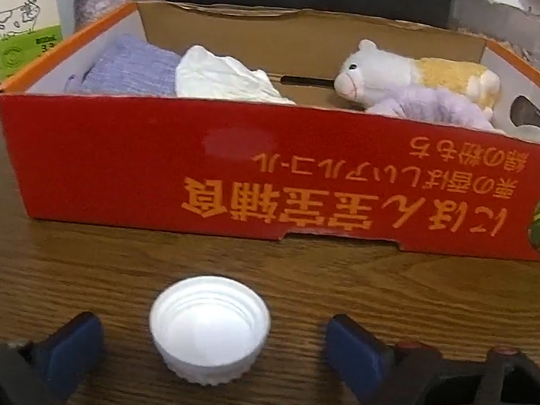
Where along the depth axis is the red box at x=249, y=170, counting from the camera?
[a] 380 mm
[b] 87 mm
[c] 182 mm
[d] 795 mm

[c] 182 mm

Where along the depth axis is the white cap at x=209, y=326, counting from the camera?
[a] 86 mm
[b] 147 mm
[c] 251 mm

[b] 147 mm

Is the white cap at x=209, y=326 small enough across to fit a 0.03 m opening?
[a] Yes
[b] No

[b] No

